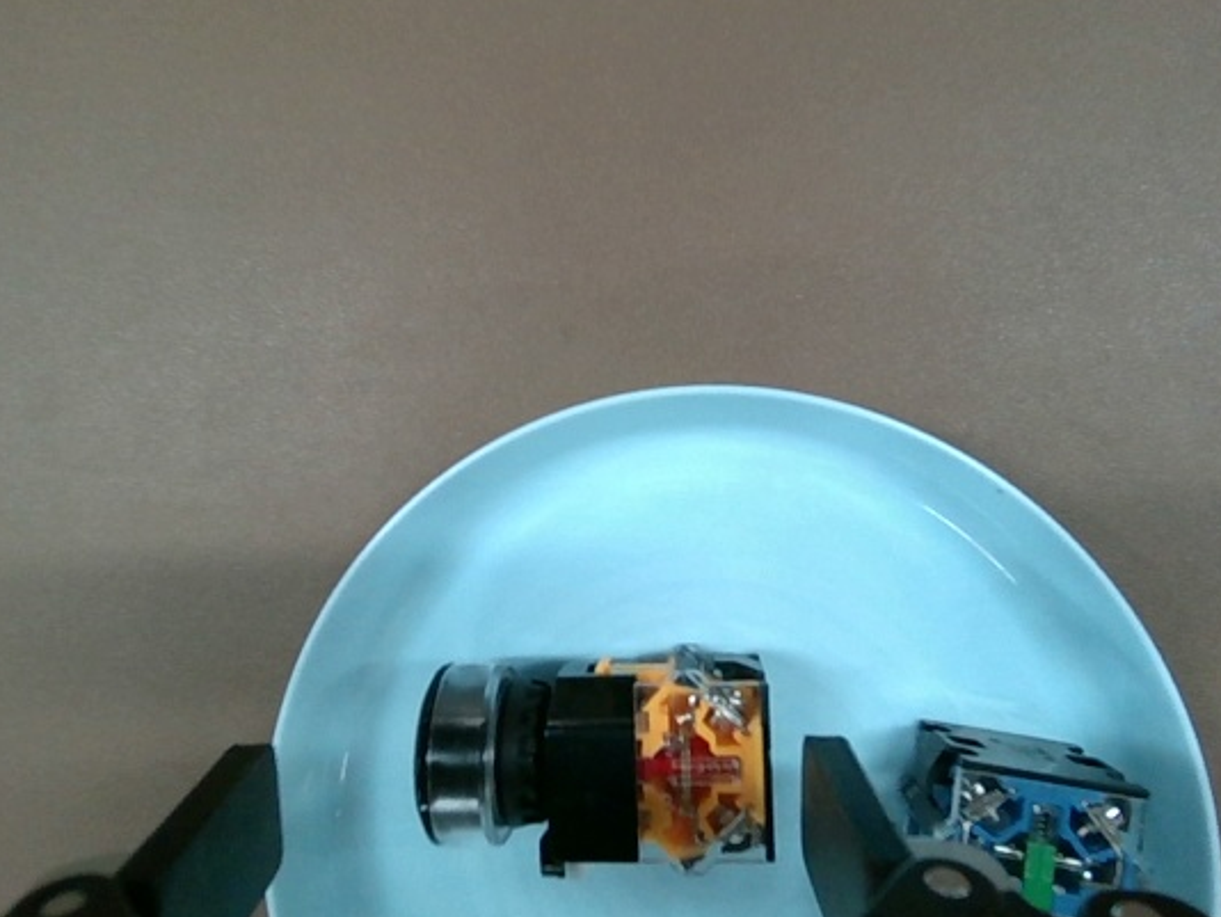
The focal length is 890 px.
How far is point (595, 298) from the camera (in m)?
0.20
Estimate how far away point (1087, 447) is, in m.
0.18
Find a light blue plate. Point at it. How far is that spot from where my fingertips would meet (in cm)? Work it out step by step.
Where the fingertips would meet: pixel (546, 759), depth ≈ 16.4 cm
Light blue plate: pixel (801, 529), depth ≈ 18.7 cm
Ahead = object depth − fingertip depth = 18.7 − 16.4 = 2.3 cm
Right of the fingertips ≈ 5.2 cm
Down from the fingertips ≈ -4.0 cm
Straight-line distance = √(ahead² + right² + down²) = √(2.3² + 5.2² + (-4.0)²) = 7.0 cm
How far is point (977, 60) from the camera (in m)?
0.19
